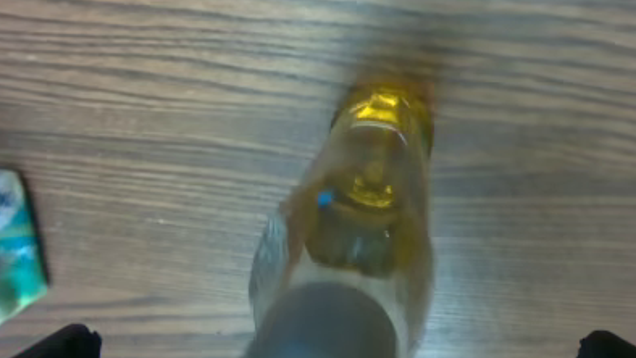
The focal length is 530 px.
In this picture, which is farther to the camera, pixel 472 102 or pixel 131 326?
pixel 131 326

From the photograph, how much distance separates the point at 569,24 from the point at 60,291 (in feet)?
0.976

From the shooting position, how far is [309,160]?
0.249 m

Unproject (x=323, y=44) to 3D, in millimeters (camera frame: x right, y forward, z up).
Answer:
(3, 229, 59)

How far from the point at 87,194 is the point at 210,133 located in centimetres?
7.9

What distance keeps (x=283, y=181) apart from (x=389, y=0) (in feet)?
0.321

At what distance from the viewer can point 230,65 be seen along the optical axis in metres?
0.241

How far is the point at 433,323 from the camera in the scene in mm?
268

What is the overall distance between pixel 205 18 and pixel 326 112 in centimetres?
6.8

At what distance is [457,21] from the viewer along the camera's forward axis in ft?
0.703

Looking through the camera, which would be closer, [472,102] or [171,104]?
[472,102]

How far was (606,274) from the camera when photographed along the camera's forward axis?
240 mm

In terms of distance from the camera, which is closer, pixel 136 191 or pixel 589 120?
pixel 589 120

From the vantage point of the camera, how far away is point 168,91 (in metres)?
0.251

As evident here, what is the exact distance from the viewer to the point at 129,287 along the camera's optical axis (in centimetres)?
29.8

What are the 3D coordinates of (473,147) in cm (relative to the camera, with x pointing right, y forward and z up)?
(7.0, 23.2, 1.4)

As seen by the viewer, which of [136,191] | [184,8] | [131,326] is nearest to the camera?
[184,8]

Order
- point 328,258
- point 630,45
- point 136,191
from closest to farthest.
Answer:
1. point 328,258
2. point 630,45
3. point 136,191

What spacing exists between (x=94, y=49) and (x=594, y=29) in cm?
22.3

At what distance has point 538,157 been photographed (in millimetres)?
227

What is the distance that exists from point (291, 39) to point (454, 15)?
0.233 feet

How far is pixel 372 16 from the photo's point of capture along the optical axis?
0.221m

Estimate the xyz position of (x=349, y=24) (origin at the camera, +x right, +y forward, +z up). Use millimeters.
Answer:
(14, 224, 67)
